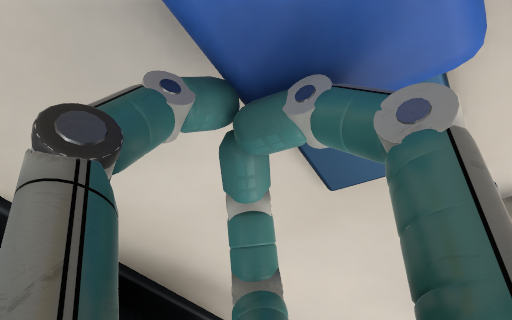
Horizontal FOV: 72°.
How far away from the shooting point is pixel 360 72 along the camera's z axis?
0.107m

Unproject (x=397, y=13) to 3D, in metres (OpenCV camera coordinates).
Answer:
(0.037, -0.039, 0.093)

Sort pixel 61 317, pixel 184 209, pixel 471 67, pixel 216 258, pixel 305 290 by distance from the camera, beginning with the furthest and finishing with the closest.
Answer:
pixel 305 290 → pixel 216 258 → pixel 184 209 → pixel 471 67 → pixel 61 317

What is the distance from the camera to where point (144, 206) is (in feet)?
0.874

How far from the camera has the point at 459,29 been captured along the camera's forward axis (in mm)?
96

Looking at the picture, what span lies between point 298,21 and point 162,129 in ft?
0.157

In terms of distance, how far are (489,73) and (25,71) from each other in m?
0.225

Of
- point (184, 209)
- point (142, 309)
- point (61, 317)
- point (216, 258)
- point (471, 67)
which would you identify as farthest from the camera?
point (142, 309)

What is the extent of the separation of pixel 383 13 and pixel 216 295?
361 millimetres

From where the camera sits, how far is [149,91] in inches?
3.85

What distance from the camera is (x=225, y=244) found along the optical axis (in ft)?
0.987

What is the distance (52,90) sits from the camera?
0.188 m

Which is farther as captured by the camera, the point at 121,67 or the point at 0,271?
the point at 121,67

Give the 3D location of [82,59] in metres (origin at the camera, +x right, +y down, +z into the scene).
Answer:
(-0.085, -0.049, 0.172)

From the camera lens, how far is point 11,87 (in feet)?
0.619

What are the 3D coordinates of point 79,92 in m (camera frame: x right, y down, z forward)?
(-0.094, -0.036, 0.188)

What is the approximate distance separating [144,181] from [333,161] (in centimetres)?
12.9

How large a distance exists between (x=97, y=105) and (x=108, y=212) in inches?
1.22

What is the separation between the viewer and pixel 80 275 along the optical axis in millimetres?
56

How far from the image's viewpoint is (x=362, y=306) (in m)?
0.381

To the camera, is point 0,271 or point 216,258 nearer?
point 0,271

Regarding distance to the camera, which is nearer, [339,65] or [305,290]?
[339,65]
